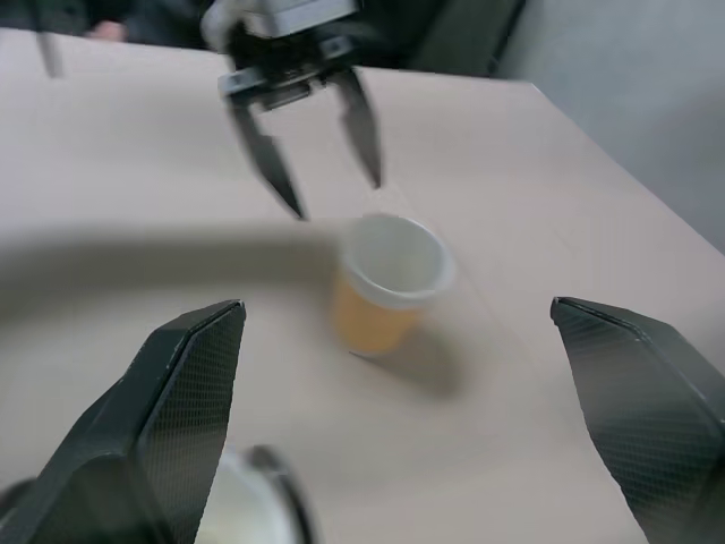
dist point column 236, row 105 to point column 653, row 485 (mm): 245
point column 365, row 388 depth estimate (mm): 309
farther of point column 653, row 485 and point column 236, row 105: point column 236, row 105
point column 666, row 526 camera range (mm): 67
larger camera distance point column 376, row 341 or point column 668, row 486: point column 376, row 341
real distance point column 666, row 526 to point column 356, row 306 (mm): 227
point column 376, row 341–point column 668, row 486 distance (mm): 247
